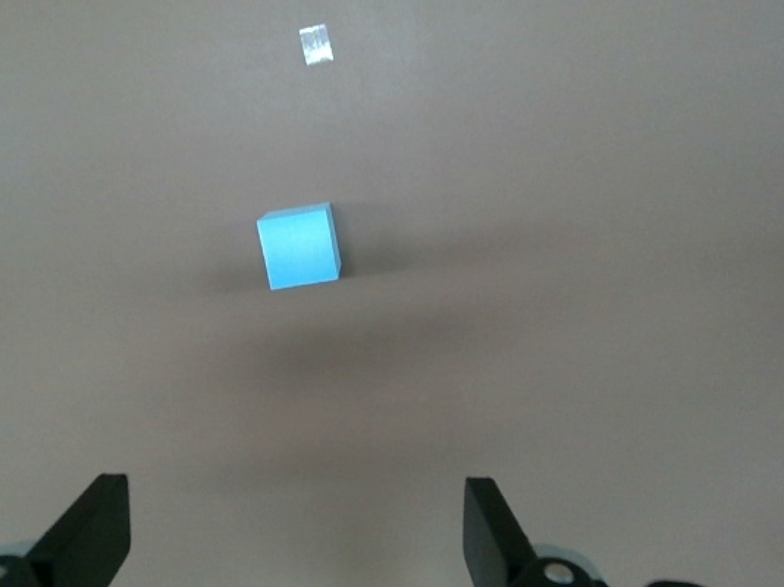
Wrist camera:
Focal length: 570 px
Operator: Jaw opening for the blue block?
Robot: 63 millimetres
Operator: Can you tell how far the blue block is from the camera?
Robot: 479 millimetres
